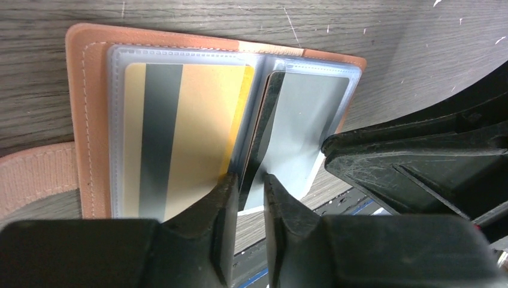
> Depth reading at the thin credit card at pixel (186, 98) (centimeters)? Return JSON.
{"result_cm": 10.5}
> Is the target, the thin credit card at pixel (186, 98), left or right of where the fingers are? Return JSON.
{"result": "left"}
